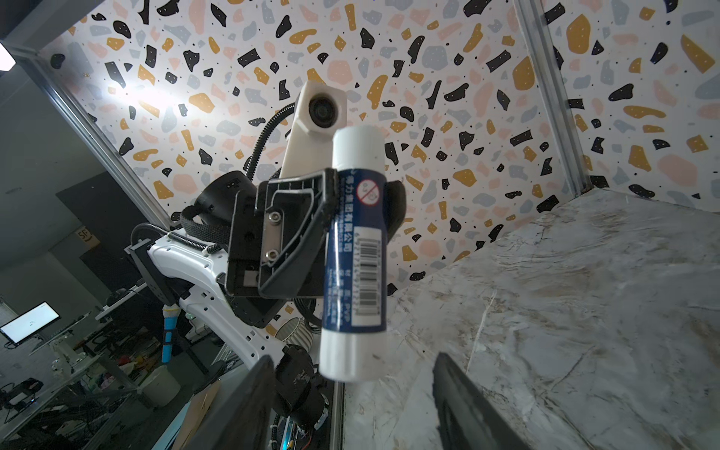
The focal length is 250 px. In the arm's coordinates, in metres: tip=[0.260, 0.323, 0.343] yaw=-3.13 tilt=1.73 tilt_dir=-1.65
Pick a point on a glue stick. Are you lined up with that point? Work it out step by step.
Glue stick: pixel (356, 253)
Going straight down, the gripper lands at: (351, 367)
Gap right in the image ~ 0.021 m
Gap up in the image ~ 0.007 m
Image right, in the arm's axes = (cos(yaw), sin(yaw)) = (cos(-3.13), sin(-3.13)) = (-1.000, -0.012)
Image up, in the arm's axes = (-sin(yaw), cos(yaw)) = (0.012, -1.000)
Move = gap right * image right + gap up * image up = 0.021 * (-1.000, -0.012) + 0.007 * (0.012, -1.000) = (-0.021, -0.007) m
Target = tip + move = (0.260, 0.323) + (-0.021, -0.007) = (0.239, 0.316) m
Length of the move = sqrt((-0.021)**2 + (-0.007)**2) = 0.022 m
Lined up (within 0.02 m)? 0.022 >= 0.02, so no
